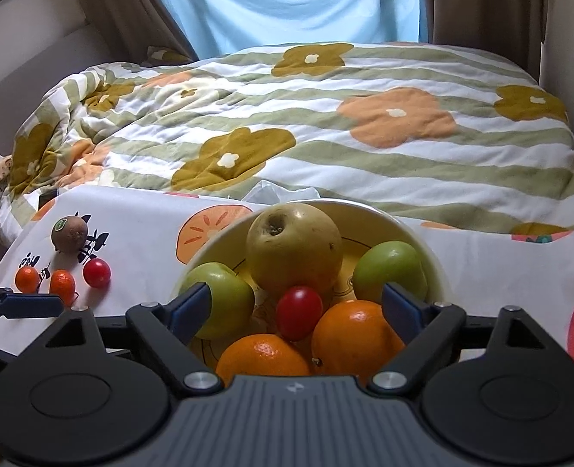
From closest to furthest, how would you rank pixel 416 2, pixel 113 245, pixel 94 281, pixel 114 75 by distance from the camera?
1. pixel 94 281
2. pixel 113 245
3. pixel 416 2
4. pixel 114 75

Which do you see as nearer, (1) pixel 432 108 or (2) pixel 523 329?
(2) pixel 523 329

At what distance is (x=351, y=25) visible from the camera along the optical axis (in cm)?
123.3

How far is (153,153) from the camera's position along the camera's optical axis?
2.832 feet

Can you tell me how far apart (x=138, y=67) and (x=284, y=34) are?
2.476 ft

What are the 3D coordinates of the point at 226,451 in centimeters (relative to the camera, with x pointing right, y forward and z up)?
(-1.0, 4.1, -3.4)

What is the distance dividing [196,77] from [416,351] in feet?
4.096

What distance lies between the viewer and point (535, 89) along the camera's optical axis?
664 mm

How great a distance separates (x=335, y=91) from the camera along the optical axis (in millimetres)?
831

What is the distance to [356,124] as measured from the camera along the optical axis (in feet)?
2.305

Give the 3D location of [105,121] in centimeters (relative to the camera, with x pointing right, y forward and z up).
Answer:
(-68.0, 100.6, 40.5)

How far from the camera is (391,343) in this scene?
152 millimetres

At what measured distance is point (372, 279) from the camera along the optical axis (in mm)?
199

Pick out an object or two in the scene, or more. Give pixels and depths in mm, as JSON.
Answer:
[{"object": "yellow pear", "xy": [294, 247], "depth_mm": 209}, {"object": "cream bowl", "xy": [431, 257], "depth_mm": 205}, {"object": "red tomato", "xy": [298, 311], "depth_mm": 187}]

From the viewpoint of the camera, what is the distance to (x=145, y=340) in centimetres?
7.4

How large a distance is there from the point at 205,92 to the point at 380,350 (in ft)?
3.468

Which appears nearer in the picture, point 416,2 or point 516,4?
point 516,4

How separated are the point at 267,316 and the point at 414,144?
0.547 meters
